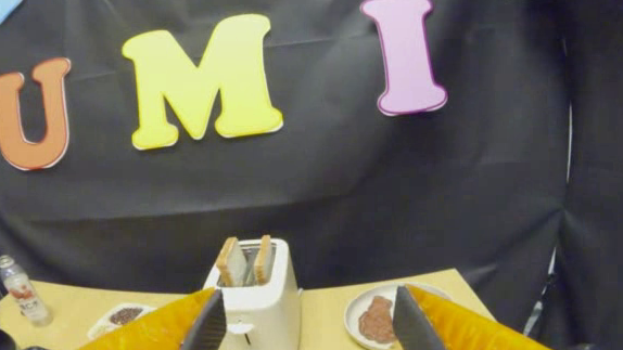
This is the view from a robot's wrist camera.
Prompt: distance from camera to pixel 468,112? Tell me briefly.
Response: Roughly 783 millimetres from the viewpoint.

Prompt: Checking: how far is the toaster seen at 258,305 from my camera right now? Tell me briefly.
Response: 452 millimetres from the camera.

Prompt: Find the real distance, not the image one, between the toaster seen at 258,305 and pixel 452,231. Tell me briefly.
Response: Around 586 millimetres.

